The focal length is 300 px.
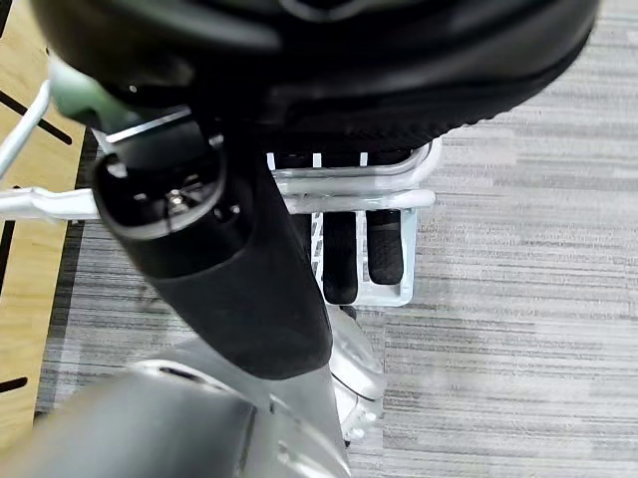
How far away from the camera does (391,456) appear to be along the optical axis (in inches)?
23.06

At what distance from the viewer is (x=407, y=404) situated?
0.601 metres

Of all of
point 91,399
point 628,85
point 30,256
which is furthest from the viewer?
point 628,85

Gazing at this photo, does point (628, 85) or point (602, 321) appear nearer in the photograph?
point (602, 321)

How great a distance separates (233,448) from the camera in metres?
0.092

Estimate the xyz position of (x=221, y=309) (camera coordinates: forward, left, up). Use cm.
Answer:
(6.6, 2.1, -1.3)

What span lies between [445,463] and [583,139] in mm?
761

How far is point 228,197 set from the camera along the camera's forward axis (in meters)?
0.053

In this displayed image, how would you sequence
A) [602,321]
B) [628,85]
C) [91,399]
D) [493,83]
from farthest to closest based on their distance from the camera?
[628,85]
[602,321]
[91,399]
[493,83]

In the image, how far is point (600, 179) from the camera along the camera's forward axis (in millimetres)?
667

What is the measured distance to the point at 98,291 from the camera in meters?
0.659

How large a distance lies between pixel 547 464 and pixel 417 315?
1.208ft

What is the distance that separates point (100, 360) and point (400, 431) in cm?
63.3

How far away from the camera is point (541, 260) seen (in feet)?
2.104

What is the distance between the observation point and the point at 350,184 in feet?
0.348

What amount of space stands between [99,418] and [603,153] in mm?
959

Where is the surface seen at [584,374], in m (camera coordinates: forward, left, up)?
(0.599, -0.536, -0.255)

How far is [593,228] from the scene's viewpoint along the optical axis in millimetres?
649

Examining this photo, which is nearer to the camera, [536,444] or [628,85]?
[536,444]

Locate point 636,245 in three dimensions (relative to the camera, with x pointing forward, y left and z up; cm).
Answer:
(63.9, -68.6, 0.4)

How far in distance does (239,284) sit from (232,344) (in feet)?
0.071

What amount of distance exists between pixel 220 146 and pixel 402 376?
25.62 inches
